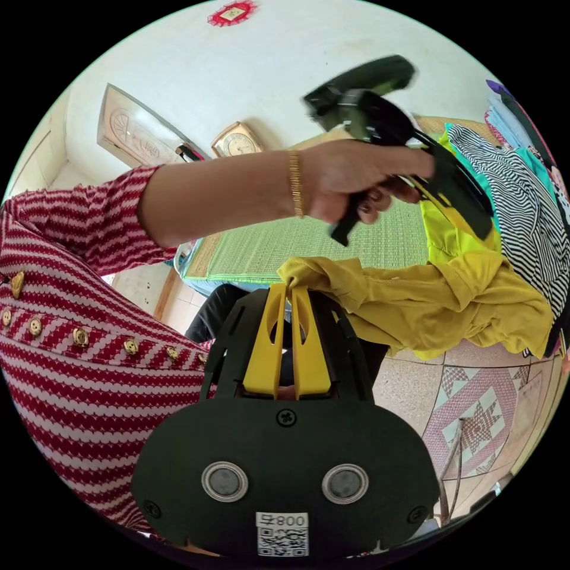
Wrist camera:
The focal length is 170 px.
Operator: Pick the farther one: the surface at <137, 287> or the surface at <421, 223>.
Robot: The surface at <137, 287>
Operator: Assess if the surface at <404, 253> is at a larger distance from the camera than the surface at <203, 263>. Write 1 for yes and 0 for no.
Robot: 0
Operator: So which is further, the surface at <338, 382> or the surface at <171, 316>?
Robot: The surface at <171, 316>
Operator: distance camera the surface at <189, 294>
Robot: ~93.8 inches
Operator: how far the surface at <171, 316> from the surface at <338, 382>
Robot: ~125.5 inches
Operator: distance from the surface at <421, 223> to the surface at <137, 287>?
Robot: ~159.0 inches
